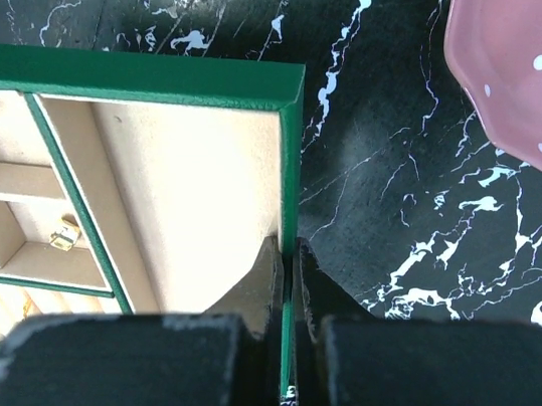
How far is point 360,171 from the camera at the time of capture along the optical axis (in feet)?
0.759

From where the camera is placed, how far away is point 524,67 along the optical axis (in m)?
0.177

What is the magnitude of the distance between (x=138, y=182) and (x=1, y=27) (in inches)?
7.11

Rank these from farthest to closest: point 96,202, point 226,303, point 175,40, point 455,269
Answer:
1. point 455,269
2. point 175,40
3. point 96,202
4. point 226,303

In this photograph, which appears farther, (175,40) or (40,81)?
(175,40)

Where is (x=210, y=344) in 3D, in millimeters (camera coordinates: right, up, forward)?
(-5, -12, 34)

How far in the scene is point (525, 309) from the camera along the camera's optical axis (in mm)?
252

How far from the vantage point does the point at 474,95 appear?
175 millimetres

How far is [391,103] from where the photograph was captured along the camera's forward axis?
20.9cm

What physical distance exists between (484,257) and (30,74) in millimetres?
249

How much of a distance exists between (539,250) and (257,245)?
0.187m

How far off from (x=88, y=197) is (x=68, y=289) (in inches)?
2.17

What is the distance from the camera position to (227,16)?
0.206m

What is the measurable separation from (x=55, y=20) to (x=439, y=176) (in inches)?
9.39

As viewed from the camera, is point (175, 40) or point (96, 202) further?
point (175, 40)

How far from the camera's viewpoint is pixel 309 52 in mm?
206

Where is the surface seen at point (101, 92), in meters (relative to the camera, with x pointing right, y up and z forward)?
(-0.042, 0.027, 0.098)

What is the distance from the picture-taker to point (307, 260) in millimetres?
115

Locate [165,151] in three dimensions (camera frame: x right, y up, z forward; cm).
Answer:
(-3.3, 1.7, 12.7)

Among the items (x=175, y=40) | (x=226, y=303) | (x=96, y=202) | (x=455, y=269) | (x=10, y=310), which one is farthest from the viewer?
(x=455, y=269)

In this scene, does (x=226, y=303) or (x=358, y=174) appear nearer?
(x=226, y=303)

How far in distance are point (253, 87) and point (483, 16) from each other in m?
0.136

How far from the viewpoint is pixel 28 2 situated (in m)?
0.226
